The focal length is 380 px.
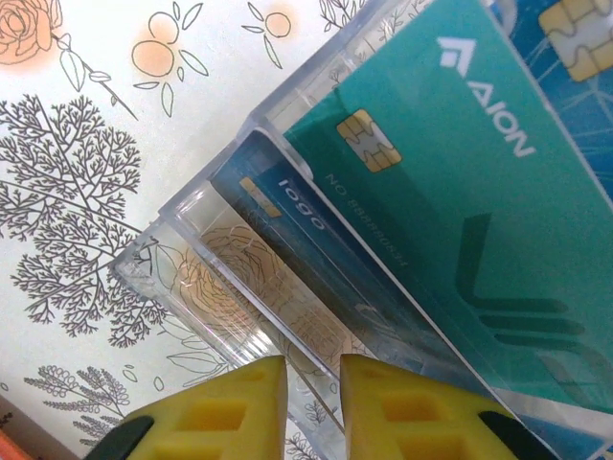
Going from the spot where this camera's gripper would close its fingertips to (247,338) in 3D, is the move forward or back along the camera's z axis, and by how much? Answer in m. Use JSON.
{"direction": "forward", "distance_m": 0.045}

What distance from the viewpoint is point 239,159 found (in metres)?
0.070

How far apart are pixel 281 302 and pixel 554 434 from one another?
0.089 m

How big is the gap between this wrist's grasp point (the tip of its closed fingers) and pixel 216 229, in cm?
6.1

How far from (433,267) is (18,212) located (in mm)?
126

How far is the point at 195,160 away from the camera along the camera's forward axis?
0.126 meters

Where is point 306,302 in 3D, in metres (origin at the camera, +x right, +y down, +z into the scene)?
(-0.001, 0.027, 0.141)

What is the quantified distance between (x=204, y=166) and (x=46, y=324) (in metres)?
0.075

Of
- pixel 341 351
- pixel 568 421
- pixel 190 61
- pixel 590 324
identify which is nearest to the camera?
pixel 590 324

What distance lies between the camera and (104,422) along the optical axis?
5.23 inches

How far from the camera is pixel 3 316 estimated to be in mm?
122

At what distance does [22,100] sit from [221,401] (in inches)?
4.37

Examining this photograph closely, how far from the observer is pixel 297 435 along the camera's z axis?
0.487 ft

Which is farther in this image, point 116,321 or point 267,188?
point 116,321

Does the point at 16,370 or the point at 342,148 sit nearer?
the point at 342,148

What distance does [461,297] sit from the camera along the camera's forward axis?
7.8 cm

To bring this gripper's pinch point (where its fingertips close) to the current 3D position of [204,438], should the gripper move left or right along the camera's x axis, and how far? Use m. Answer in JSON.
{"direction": "left", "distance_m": 0.018}

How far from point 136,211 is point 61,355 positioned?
5.6cm

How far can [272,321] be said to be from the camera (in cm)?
13.9

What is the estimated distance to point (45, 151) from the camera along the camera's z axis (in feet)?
0.385

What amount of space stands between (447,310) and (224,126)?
0.091 meters

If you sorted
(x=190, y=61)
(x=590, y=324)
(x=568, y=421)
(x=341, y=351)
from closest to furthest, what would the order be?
1. (x=590, y=324)
2. (x=568, y=421)
3. (x=190, y=61)
4. (x=341, y=351)

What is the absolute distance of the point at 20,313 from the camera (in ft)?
0.402

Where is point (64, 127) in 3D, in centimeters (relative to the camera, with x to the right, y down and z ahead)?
(-7.8, -3.2, 11.7)

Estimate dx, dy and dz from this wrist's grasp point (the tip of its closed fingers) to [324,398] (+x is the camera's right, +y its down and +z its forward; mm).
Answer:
(5, 31, 55)

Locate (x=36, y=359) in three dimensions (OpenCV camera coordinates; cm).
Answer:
(-9.2, 4.4, 12.5)

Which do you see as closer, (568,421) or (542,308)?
(542,308)
